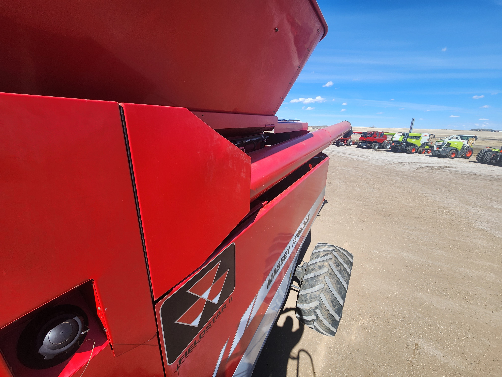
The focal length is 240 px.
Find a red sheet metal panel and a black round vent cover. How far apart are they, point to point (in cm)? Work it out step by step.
Red sheet metal panel: at (184, 189), depth ≈ 103.2 cm
Black round vent cover: at (52, 337), depth ≈ 76.3 cm
Difference in the image plane ≈ 57.2 cm
Depth difference = 103.2 − 76.3 = 26.9 cm
Distance = √(difference in the image plane² + depth difference²) = √(57.2² + 26.9²) = 63.2 cm
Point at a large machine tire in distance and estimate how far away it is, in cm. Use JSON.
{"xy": [324, 288], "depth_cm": 272.2}
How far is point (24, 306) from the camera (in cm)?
69.6
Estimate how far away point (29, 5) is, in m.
0.764
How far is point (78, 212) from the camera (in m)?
0.756
